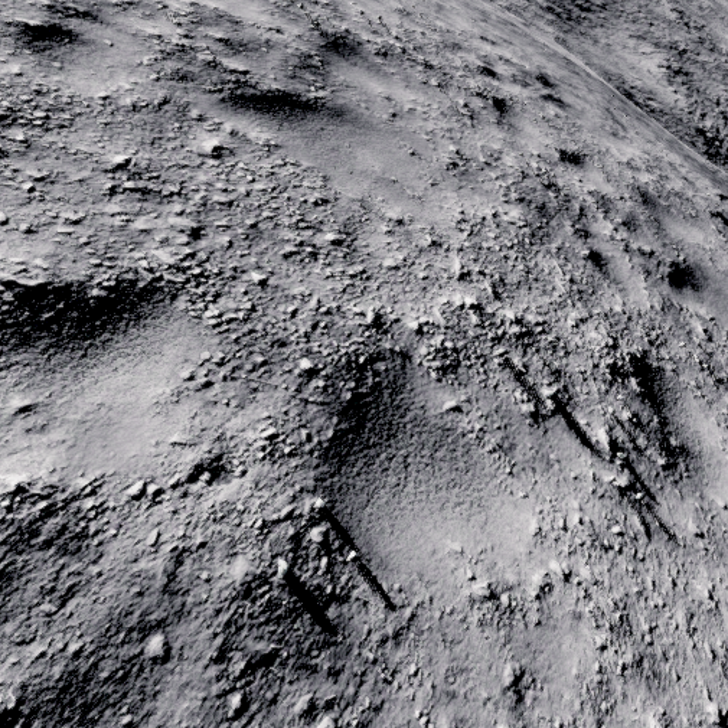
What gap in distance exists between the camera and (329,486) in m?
1.62

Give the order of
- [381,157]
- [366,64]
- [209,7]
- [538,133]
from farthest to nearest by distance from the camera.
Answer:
[538,133] > [366,64] > [209,7] > [381,157]

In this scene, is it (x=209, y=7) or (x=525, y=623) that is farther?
(x=209, y=7)

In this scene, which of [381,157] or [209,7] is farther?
[209,7]

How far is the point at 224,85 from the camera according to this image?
3096mm

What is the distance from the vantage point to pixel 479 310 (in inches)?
110

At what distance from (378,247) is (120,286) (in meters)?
1.46

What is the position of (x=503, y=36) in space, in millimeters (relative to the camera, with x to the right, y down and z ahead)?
(2715, -6417, 9729)

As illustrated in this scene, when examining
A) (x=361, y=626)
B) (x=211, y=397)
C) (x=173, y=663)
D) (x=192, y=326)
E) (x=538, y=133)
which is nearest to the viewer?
(x=173, y=663)

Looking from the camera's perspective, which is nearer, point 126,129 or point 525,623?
point 525,623

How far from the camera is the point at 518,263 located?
3.41 metres

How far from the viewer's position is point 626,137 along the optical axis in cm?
873

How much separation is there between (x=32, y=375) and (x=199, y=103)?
2.15 meters

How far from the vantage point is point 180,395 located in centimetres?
158

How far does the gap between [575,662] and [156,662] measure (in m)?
1.42

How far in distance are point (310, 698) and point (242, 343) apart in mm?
1239

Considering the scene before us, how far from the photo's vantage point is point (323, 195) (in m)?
2.82

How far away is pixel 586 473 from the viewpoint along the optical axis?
229cm

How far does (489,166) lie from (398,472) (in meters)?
3.52

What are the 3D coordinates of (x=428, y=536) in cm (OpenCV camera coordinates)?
(23, 64, 168)

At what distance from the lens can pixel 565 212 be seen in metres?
4.49

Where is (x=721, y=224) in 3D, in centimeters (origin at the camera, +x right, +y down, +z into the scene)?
(505, -196, 704)

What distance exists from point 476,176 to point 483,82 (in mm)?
2797
